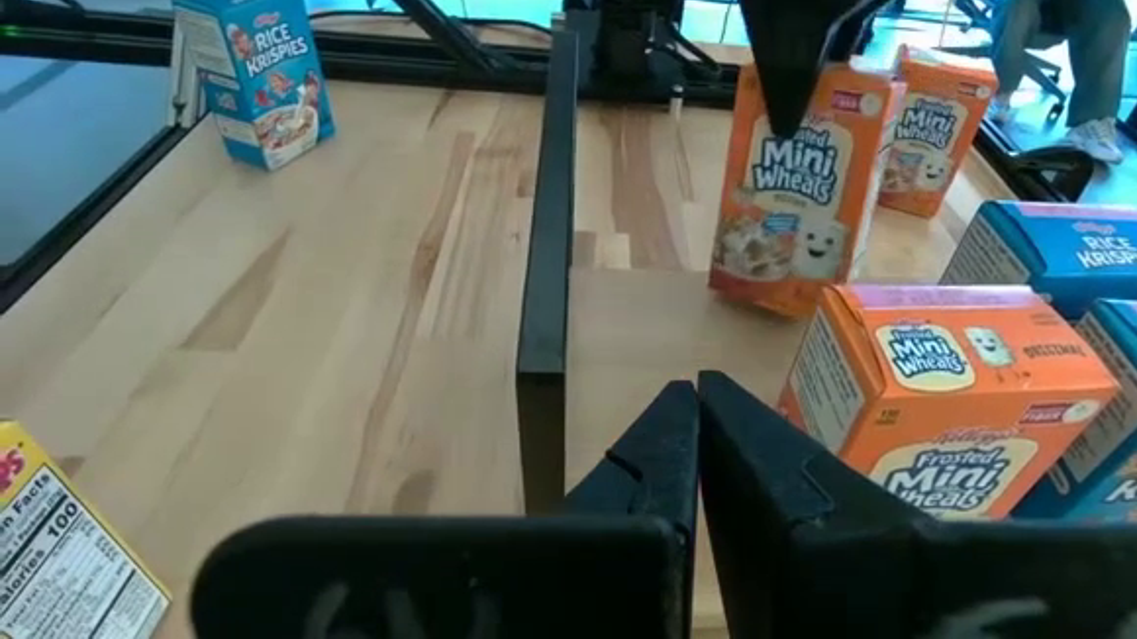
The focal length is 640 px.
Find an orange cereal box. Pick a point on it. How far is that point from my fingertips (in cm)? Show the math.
Where the fingertips would meet: at (700, 396), depth ≈ 10.9 cm
Orange cereal box: at (951, 81), depth ≈ 47.4 cm
Ahead = object depth - fingertip depth = 47.4 - 10.9 = 36.5 cm
Right of the fingertips ≈ 22.3 cm
Down from the fingertips ≈ -17.3 cm
Total distance = sqrt(ahead^2 + right^2 + down^2) = sqrt(36.5^2 + 22.3^2 + (-17.3)^2) = 46.1 cm
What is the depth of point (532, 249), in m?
0.170
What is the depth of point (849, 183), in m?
0.306
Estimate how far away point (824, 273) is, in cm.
33.4
